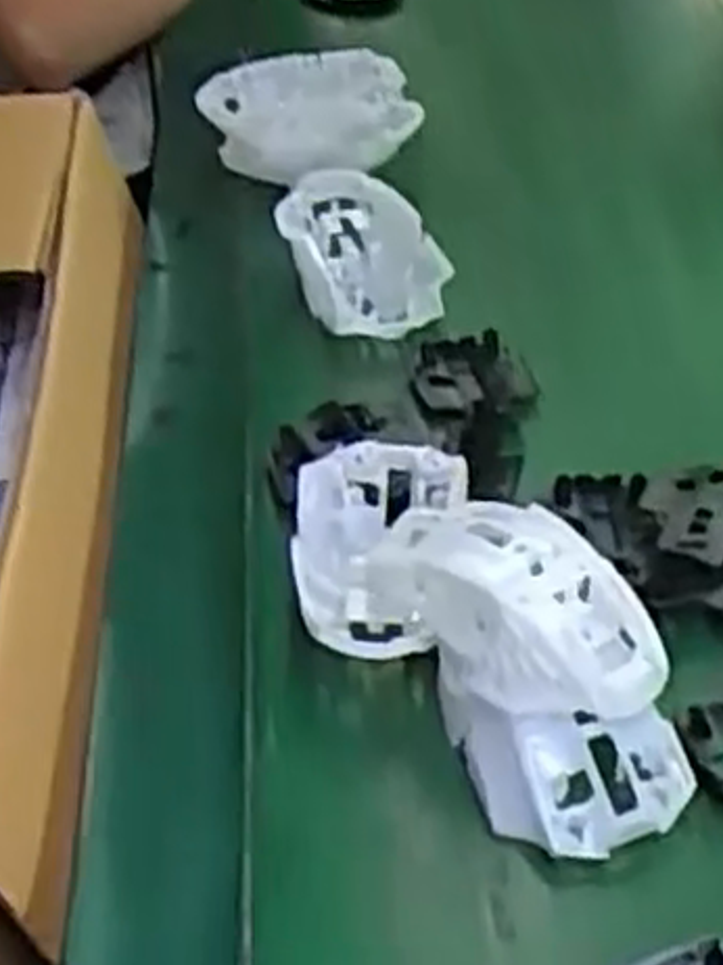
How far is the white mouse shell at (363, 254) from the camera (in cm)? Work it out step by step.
Opposite edges: (293, 263), (453, 264)
Real span ~ 8.5 cm
Apparent span = sqrt((453 - 293)**2 + (264 - 263)**2) = 160 px
Focal length ~ 1480 px
Distance from the camera = focal length * real span / apparent span = 1480 * 8.5 / 160 = 78.6 cm
